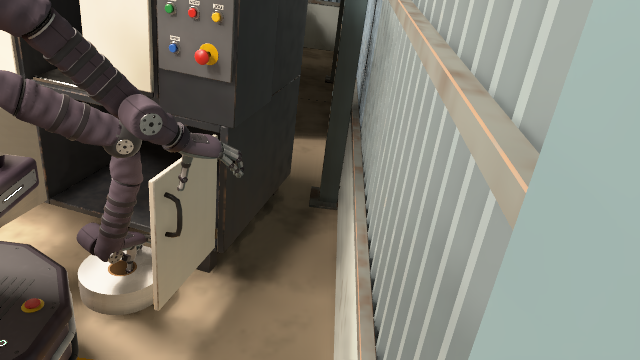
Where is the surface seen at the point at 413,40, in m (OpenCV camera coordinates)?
(0.140, -0.209, 0.758)

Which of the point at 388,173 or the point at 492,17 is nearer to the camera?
the point at 492,17

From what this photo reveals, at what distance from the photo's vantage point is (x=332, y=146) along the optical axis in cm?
215.9

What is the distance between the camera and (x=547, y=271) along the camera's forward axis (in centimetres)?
7.3

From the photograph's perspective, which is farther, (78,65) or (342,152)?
(342,152)

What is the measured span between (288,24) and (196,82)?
49.5cm

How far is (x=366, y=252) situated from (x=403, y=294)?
43.3 cm

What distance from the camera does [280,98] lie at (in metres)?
1.91

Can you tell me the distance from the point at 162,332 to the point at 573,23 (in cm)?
143.1

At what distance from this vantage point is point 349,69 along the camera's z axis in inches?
78.94

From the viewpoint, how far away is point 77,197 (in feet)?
6.12

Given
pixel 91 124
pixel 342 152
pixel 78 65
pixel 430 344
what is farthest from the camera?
pixel 342 152

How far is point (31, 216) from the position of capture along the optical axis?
6.366 feet

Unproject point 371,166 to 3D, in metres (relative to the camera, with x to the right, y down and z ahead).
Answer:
(0.145, -0.038, 1.423)

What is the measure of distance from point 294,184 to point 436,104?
1.75 m

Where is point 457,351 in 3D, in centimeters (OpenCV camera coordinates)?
(13.6, 17.0, 50.0)

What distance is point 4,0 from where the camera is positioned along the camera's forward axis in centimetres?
79.8

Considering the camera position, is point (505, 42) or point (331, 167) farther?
point (331, 167)

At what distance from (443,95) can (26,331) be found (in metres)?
1.07

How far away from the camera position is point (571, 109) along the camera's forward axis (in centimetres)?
7.2

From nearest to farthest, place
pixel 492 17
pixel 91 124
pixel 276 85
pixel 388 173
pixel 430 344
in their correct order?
1. pixel 492 17
2. pixel 430 344
3. pixel 388 173
4. pixel 91 124
5. pixel 276 85

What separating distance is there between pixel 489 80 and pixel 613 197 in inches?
19.62

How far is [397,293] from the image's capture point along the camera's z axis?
852 millimetres
